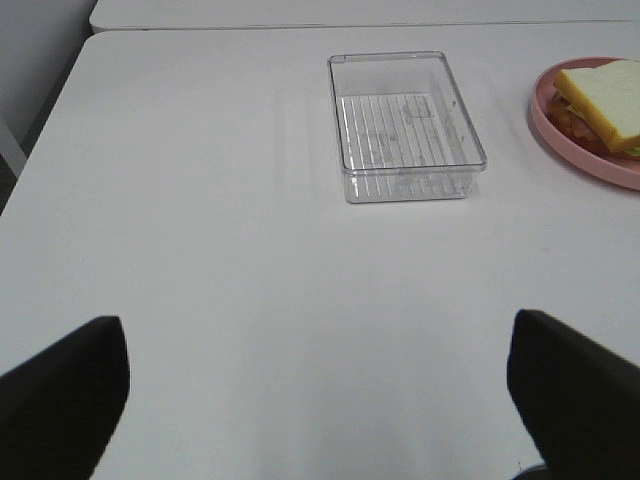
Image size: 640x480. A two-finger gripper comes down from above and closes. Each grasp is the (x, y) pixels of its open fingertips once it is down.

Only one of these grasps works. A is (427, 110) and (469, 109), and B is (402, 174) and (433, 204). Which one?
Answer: A

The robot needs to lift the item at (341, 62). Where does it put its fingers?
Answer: [[430, 129], [483, 132]]

